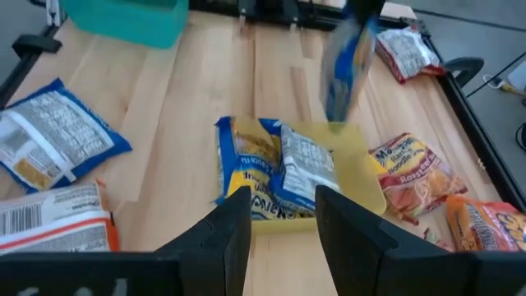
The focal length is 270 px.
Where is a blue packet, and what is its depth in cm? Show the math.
Position in the image: (306, 171)
Endpoints: (296, 132), (308, 214)
Apparent size = √((308 - 296)² + (214 - 132)²) = 83 px
Real size ≈ 9.5 cm
Distance from the camera = focal length · real size / apparent size = 270 · 9.5 / 83 = 30.9 cm
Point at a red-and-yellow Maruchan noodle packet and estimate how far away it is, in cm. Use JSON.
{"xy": [486, 223], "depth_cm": 33.9}
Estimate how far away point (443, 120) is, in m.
0.494
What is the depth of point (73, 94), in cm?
38.0
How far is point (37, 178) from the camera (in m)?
0.280
